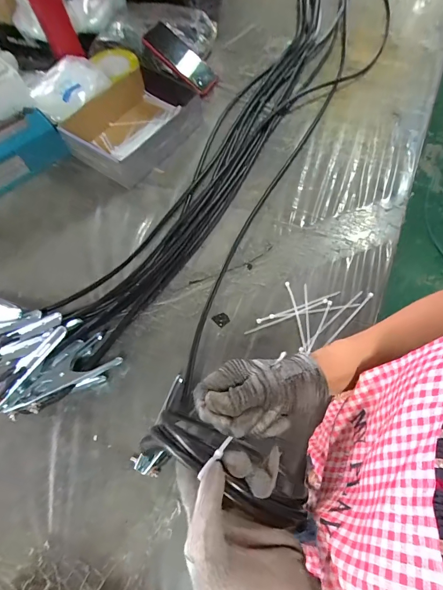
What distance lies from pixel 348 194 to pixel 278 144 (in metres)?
0.189

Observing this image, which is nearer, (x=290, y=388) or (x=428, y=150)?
(x=290, y=388)

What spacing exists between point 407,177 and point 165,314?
0.534 meters

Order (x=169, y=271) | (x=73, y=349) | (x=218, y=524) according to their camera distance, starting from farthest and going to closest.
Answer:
(x=169, y=271) > (x=73, y=349) > (x=218, y=524)

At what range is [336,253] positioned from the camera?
59.4 centimetres

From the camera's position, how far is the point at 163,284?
589 mm

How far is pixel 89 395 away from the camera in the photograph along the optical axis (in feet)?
1.693

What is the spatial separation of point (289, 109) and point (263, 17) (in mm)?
441

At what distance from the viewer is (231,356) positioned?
1.744ft

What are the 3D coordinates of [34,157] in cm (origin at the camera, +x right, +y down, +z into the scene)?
(-36.0, -26.5, 72.1)

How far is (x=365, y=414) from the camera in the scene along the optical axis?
0.289 meters

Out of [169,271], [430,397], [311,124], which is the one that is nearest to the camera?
[430,397]

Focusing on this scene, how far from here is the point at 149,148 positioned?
701mm

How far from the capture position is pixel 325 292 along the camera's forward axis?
563 millimetres

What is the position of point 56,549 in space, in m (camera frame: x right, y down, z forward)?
(-0.205, 0.322, 0.422)

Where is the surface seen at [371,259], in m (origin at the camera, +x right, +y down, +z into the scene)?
(0.267, -0.060, 0.587)

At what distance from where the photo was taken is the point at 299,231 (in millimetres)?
627

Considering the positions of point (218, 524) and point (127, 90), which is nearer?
point (218, 524)

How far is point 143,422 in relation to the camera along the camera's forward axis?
0.492 m

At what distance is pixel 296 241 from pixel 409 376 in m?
0.410

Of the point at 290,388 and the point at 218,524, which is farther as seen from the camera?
the point at 290,388

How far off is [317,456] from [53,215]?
0.628 meters

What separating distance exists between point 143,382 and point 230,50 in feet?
2.826
